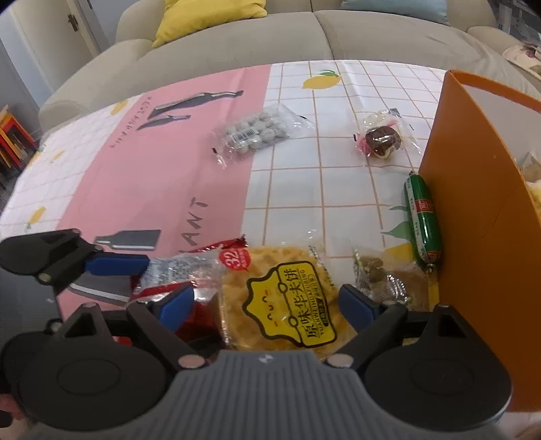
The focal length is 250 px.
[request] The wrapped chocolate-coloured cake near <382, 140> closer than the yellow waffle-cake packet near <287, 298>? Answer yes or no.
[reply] No
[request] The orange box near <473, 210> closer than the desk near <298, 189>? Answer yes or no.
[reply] Yes
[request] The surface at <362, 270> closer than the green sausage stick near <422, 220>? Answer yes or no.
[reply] Yes
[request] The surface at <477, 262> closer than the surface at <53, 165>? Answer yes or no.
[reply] Yes
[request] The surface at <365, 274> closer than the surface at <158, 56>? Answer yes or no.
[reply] Yes
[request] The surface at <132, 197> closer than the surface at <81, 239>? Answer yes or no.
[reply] No
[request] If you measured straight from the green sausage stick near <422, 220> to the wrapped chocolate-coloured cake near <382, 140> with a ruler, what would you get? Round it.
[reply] 4in
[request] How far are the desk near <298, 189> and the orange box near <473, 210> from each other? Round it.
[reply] 6in
